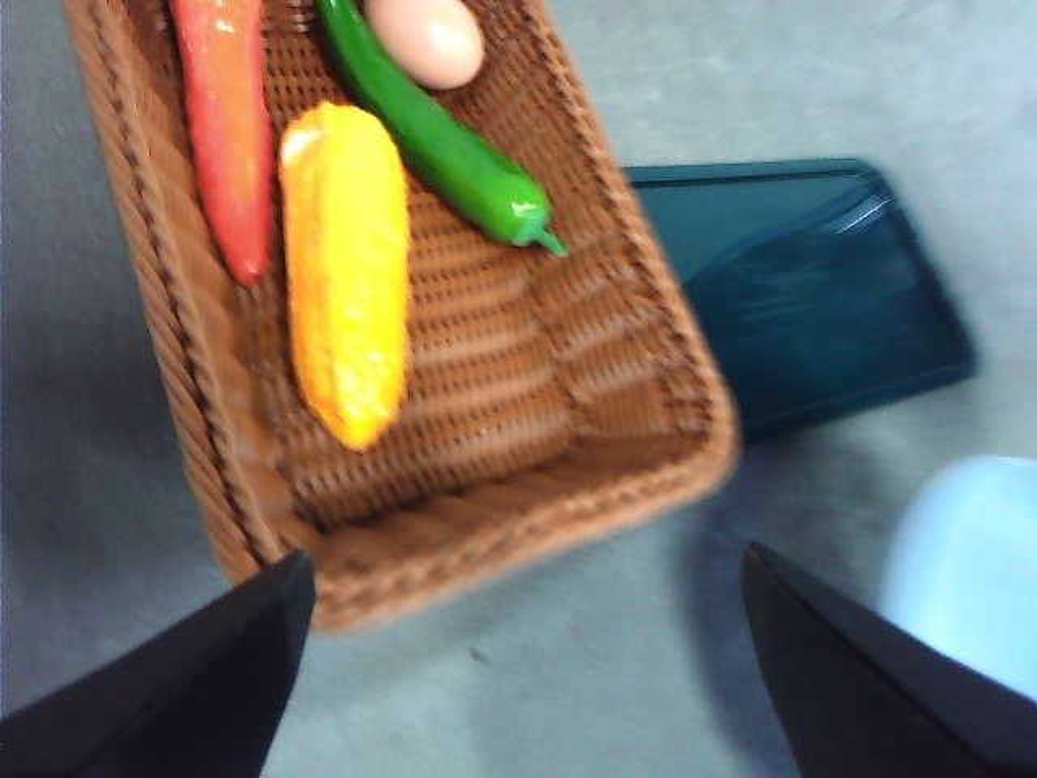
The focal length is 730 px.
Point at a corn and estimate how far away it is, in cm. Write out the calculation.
Position in the image: (344, 185)
Edges: (288, 279), (406, 272)
Size in pixels = sqrt((406 - 288)**2 + (279 - 272)**2) = 118 px
True size ~ 4.2 cm
Distance from the camera = focal length * true size / size in pixels = 730 * 4.2 / 118 = 26.0 cm
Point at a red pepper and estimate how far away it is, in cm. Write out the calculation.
Position in the image: (217, 31)
Edges: (192, 143), (272, 138)
Size in pixels = sqrt((272 - 192)**2 + (143 - 138)**2) = 80 px
True size ~ 2.9 cm
Distance from the camera = focal length * true size / size in pixels = 730 * 2.9 / 80 = 26.5 cm
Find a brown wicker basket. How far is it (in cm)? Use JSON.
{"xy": [567, 409], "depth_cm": 33.2}
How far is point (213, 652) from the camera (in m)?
0.090
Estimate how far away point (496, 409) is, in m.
0.318
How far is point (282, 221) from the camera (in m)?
0.304
